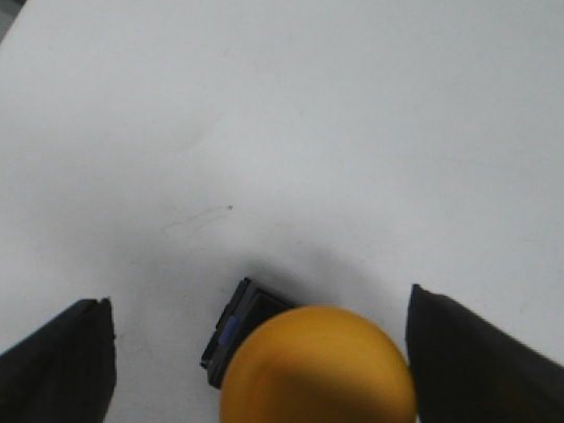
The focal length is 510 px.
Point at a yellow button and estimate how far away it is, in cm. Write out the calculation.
Location: (317, 412)
Opposite edges: (221, 395), (414, 395)
Size in pixels = 414 − 221 = 193 px
Real size ≈ 3.8 cm
Distance = focal length × real size / size in pixels = 510 × 3.8 / 193 = 10.0 cm
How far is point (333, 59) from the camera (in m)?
0.179
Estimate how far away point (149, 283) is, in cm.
16.8
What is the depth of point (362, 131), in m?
0.179
